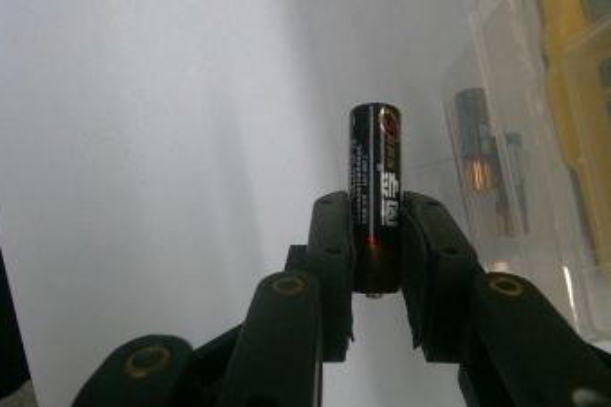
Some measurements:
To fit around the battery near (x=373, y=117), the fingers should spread 1.3 cm.
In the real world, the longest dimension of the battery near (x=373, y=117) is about 5.1 cm.
